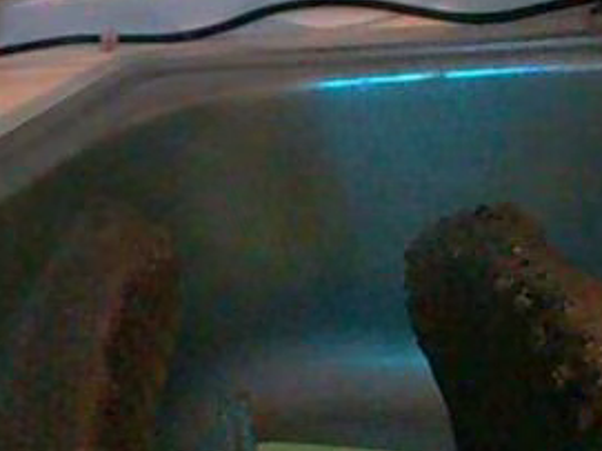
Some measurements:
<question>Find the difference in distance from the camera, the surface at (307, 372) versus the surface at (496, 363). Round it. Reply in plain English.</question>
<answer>Looks like 40 centimeters.</answer>
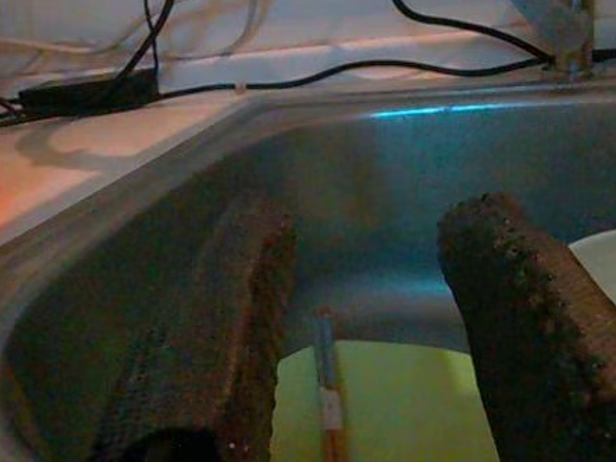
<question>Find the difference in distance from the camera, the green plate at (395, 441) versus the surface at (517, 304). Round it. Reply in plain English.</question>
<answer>Looks like 26 centimeters.</answer>
